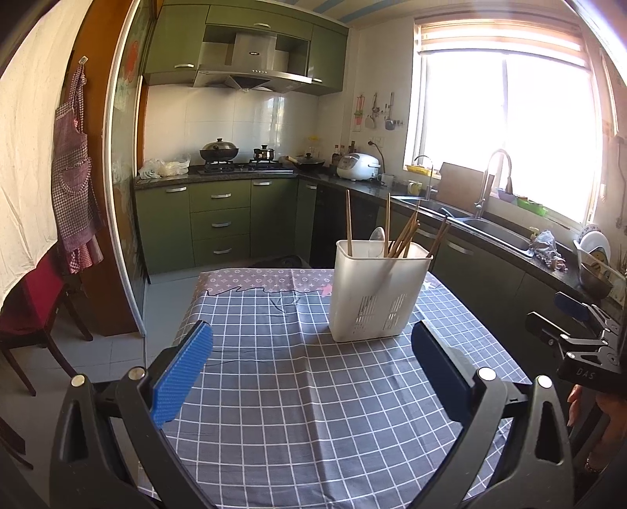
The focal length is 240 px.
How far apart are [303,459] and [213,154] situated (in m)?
1.868

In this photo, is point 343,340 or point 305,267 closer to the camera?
point 343,340

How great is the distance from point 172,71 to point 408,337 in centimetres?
201.3

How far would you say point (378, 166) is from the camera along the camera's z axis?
67.96 inches

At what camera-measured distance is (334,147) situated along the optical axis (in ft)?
6.789

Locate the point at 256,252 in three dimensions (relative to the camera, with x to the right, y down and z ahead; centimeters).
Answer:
(-45.6, -3.3, 197.4)

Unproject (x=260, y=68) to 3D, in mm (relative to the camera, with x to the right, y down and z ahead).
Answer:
(-385, -1417, 1382)

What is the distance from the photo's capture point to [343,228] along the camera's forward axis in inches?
58.88

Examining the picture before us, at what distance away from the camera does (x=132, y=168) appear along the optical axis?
125.8 cm

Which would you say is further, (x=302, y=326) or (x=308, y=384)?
(x=302, y=326)

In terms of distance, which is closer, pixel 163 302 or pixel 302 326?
pixel 302 326

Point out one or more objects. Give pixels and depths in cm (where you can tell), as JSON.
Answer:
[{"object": "white slotted utensil holder", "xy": [376, 291], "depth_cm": 33.2}, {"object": "grey patterned strip", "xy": [266, 280], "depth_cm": 52.9}, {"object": "red chair", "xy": [27, 308]}, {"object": "blue checked tablecloth", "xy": [298, 399], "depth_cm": 27.1}, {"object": "sink", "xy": [490, 231]}, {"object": "white spoon", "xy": [377, 235], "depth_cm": 36.8}]

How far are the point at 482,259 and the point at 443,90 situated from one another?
4.418 feet

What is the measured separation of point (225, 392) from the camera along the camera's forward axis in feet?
0.866

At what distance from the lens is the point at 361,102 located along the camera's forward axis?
5.896 ft

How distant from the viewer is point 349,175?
1.683 meters

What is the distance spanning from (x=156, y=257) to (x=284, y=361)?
1.636 meters

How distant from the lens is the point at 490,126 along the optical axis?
3.397ft
